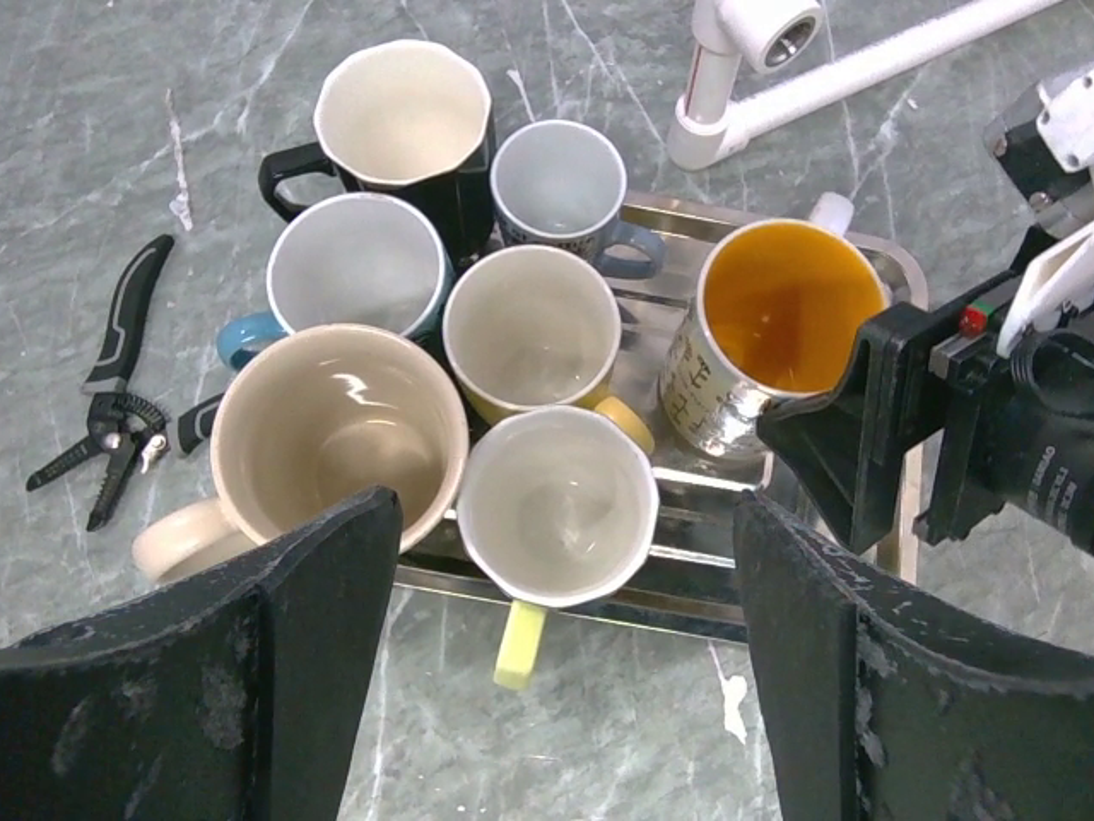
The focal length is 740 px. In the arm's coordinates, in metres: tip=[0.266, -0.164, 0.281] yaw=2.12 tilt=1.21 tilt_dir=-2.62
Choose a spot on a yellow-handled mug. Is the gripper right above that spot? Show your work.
Yellow-handled mug: pixel (558, 486)
Going straight down, the gripper lands at: (546, 582)
Offset right in the picture: about 0.005 m
Offset up in the picture: about 0.057 m
Picture right, in the arm's axes = (cos(yaw), sin(yaw)) = (cos(2.12), sin(2.12)) = (-0.522, 0.853)
Picture up, in the arm's axes = (-sin(yaw), cos(yaw)) = (-0.853, -0.522)
Move = offset right * picture right + offset up * picture up = 0.005 * (-0.522, 0.853) + 0.057 * (-0.853, -0.522) = (-0.051, -0.025) m
Goal = tip + move = (0.266, -0.164) + (-0.051, -0.025) = (0.215, -0.189) m
Distance to move = sqrt((-0.051)^2 + (-0.025)^2) = 0.057 m
Lined up (within 0.02 m)? 0.057 >= 0.02, so no
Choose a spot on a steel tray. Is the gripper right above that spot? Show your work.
Steel tray: pixel (679, 594)
Going straight down, the gripper lands at: (546, 582)
Offset right in the picture: about 0.075 m
Offset up in the picture: about 0.006 m
Picture right, in the arm's axes = (cos(yaw), sin(yaw)) = (cos(2.12), sin(2.12)) = (-0.522, 0.853)
Picture up, in the arm's axes = (-sin(yaw), cos(yaw)) = (-0.853, -0.522)
Move = offset right * picture right + offset up * picture up = 0.075 * (-0.522, 0.853) + 0.006 * (-0.853, -0.522) = (-0.044, 0.061) m
Goal = tip + move = (0.266, -0.164) + (-0.044, 0.061) = (0.222, -0.103) m
Distance to move = sqrt((-0.044)^2 + 0.061^2) = 0.075 m
Lined up (within 0.02 m)? 0.075 >= 0.02, so no
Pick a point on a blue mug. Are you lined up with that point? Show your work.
Blue mug: pixel (358, 272)
Going straight down, the gripper lands at: (546, 582)
Offset right in the picture: about -0.099 m
Offset up in the picture: about 0.152 m
Picture right, in the arm's axes = (cos(yaw), sin(yaw)) = (cos(2.12), sin(2.12)) = (-0.522, 0.853)
Picture up, in the arm's axes = (-sin(yaw), cos(yaw)) = (-0.853, -0.522)
Move = offset right * picture right + offset up * picture up = -0.099 * (-0.522, 0.853) + 0.152 * (-0.853, -0.522) = (-0.078, -0.164) m
Goal = tip + move = (0.266, -0.164) + (-0.078, -0.164) = (0.188, -0.328) m
Distance to move = sqrt((-0.078)^2 + (-0.164)^2) = 0.182 m
Lined up (within 0.02 m)? 0.182 >= 0.02, so no
